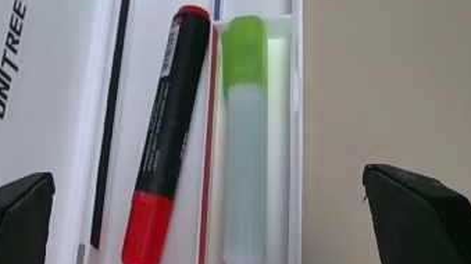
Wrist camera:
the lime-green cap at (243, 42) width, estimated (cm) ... 1.9
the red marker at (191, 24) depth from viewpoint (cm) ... 25.2
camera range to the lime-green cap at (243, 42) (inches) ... 9.3
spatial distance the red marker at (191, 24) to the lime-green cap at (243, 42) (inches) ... 1.2
